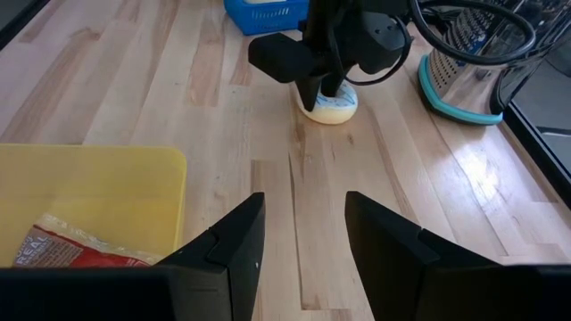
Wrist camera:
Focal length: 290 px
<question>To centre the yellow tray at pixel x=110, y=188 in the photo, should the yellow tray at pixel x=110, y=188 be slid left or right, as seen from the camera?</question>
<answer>right</answer>
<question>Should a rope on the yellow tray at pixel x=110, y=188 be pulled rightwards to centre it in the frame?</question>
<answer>yes</answer>
